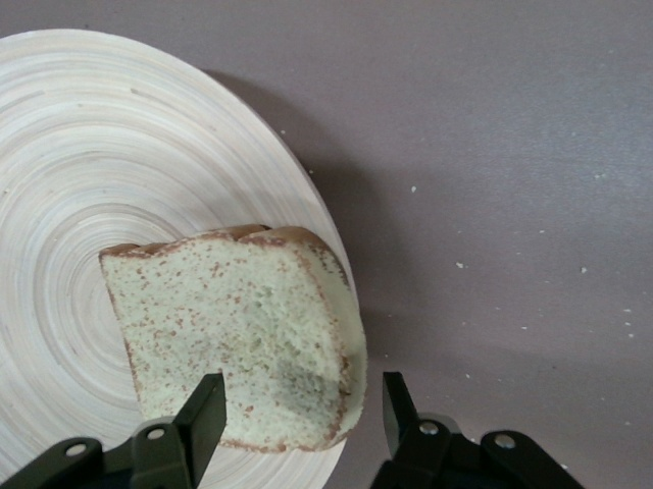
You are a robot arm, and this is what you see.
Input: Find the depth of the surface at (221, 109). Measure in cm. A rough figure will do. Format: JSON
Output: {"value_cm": 18}
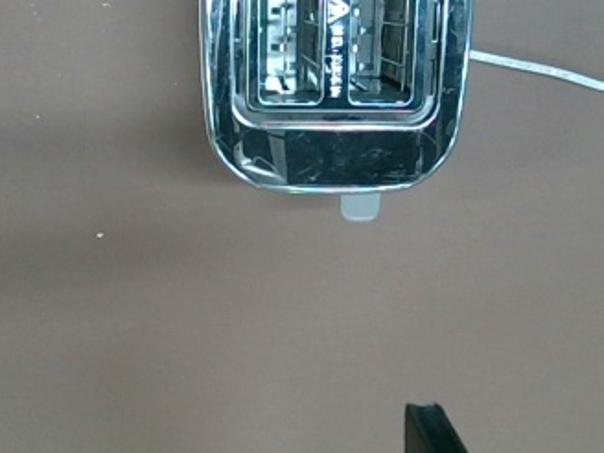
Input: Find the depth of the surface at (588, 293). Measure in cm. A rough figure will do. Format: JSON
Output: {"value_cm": 66}
